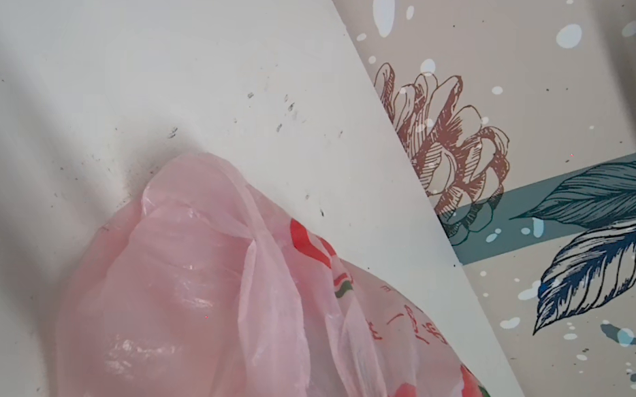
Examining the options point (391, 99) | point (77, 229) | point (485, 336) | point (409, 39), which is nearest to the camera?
point (77, 229)

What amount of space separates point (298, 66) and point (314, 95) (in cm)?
3.2

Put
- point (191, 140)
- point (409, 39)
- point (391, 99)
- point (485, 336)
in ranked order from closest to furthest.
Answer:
point (191, 140)
point (409, 39)
point (391, 99)
point (485, 336)

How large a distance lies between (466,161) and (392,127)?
10.8cm

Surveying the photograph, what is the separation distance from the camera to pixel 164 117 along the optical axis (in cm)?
29.5

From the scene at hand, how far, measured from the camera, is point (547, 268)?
2.382ft

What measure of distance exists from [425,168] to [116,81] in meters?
0.505

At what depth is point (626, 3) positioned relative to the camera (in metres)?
0.562

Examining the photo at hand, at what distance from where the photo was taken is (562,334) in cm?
76.8

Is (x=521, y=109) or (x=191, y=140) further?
(x=521, y=109)

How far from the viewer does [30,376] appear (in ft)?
0.592

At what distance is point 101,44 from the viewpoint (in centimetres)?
26.5

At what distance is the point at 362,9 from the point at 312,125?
22.2 cm

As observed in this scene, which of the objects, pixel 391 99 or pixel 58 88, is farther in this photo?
pixel 391 99

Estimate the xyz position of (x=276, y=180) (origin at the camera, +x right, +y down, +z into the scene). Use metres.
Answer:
(-0.037, -0.014, 0.391)

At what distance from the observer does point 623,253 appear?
2.264 feet

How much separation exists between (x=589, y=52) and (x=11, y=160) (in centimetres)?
60.0

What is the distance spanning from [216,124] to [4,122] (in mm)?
162

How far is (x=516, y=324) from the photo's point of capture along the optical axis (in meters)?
0.781

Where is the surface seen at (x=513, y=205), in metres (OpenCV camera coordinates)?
(0.249, 0.010, 0.694)

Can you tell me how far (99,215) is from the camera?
9.15 inches

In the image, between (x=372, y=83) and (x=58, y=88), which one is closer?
(x=58, y=88)

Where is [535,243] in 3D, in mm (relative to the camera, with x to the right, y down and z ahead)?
(283, 58, 713)
